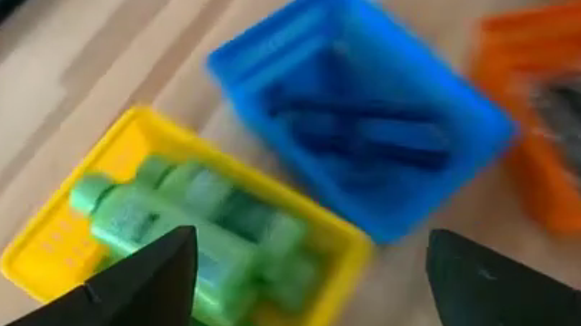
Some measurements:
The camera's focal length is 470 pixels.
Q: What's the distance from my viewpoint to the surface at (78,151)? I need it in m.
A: Approximately 0.271 m.
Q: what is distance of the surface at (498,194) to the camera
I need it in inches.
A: I'd estimate 11.0 in.
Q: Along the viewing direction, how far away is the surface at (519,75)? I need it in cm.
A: Maybe 28.0 cm.
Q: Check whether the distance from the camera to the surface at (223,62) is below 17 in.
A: Yes.
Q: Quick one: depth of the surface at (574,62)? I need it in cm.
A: 28.5 cm or so.
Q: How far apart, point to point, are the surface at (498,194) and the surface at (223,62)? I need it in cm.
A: About 17.7 cm, straight-line.
